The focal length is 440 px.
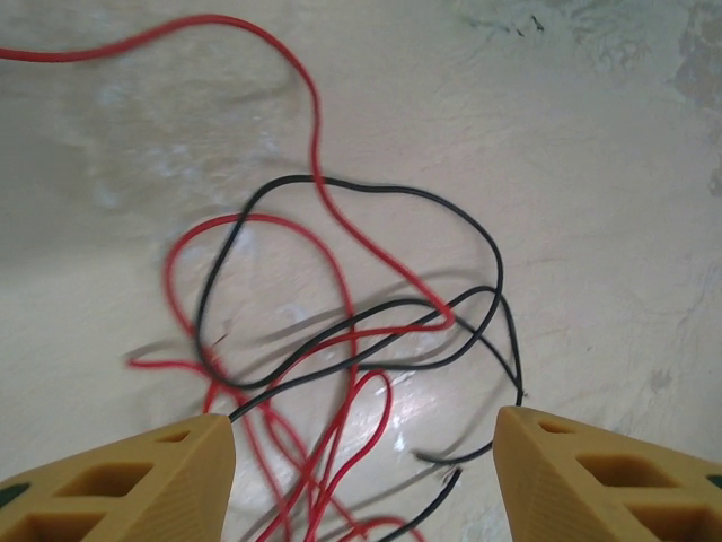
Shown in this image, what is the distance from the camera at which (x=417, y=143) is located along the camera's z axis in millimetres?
227

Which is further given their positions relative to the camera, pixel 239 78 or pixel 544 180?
pixel 544 180

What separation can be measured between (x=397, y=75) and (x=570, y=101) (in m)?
0.123

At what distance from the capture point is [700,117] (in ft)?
1.069

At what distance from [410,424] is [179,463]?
0.571ft

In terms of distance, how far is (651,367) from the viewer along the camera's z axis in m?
0.307

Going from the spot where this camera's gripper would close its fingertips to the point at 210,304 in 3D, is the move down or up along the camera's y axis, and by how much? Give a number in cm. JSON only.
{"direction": "up", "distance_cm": 1.9}

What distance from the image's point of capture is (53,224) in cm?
16.4

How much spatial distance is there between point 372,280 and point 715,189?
0.987 feet

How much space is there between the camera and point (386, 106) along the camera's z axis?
0.721 feet

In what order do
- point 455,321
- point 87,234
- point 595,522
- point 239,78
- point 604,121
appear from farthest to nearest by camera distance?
point 604,121, point 455,321, point 239,78, point 87,234, point 595,522

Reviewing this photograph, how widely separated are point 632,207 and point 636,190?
0.013m

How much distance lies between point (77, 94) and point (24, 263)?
0.067 meters

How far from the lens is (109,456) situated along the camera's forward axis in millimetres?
73

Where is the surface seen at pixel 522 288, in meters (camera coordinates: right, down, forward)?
(0.098, 0.012, 0.258)

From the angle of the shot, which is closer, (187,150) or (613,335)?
(187,150)

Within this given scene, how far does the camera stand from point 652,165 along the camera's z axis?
1.000 ft

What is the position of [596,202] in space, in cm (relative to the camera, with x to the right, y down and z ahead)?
(15.5, -4.2, 28.2)

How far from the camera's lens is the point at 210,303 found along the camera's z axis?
18.7cm

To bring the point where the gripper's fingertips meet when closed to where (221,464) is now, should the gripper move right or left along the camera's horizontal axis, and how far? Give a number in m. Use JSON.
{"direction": "left", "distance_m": 0.028}

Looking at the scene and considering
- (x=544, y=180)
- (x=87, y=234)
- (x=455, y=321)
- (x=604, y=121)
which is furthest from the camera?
(x=604, y=121)

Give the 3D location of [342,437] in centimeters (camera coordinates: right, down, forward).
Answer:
(-0.7, 8.2, 21.3)

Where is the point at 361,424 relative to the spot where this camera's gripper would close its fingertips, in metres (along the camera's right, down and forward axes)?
(0.002, 0.043, 0.123)

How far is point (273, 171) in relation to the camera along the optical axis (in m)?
0.198

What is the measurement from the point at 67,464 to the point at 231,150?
14.5 centimetres

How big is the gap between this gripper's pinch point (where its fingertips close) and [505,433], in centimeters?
3.0

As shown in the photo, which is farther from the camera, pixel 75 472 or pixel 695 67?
pixel 695 67
